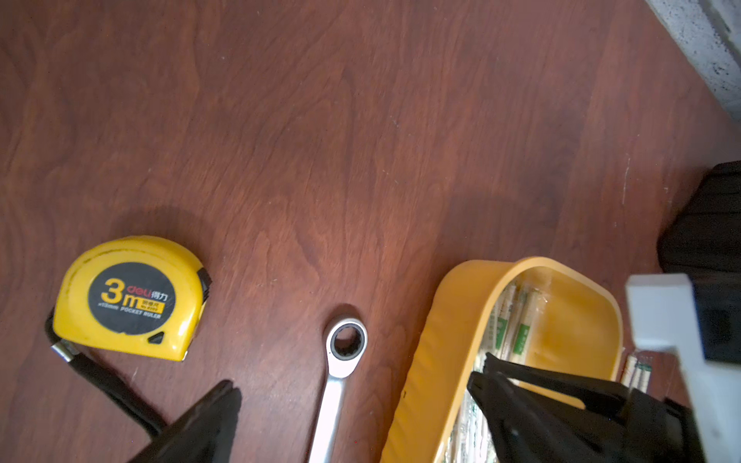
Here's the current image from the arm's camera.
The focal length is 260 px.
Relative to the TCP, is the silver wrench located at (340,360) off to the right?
No.
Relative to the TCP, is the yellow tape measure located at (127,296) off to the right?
No.
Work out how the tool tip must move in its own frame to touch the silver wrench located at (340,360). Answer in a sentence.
It's 2 centimeters to the left, 7 centimeters down and 6 centimeters forward.
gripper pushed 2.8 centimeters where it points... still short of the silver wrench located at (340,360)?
Yes.
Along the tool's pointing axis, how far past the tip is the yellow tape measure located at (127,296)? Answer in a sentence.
Ignoring sideways offset, the yellow tape measure located at (127,296) is ahead of the fingertips along the approach axis by 4 centimeters.
